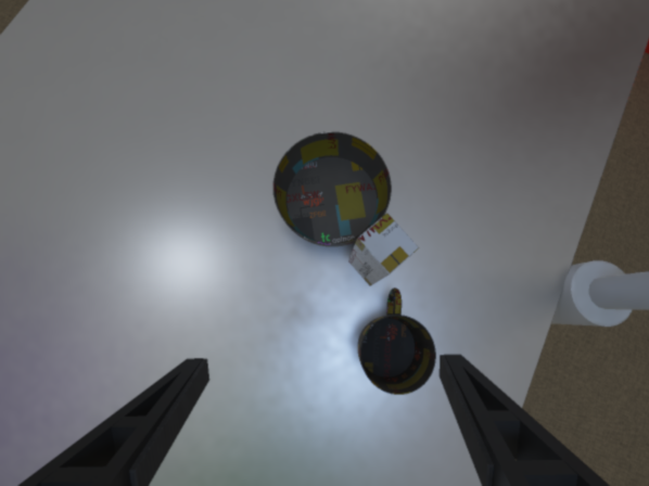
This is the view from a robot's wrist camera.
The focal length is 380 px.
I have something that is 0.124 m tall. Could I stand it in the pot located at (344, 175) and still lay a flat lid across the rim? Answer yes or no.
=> No.
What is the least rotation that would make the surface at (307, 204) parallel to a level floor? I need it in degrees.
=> 0
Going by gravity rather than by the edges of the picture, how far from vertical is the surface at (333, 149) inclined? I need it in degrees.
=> 15
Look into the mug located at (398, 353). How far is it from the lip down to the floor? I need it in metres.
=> 0.087
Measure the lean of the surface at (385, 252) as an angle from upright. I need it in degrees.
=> 90
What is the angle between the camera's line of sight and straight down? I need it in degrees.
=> 10
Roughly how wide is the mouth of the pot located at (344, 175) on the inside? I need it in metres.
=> 0.152
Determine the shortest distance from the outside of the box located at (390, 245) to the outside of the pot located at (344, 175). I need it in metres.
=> 0.006
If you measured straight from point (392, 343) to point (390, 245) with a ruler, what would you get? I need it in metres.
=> 0.201
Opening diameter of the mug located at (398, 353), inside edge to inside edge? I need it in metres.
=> 0.083
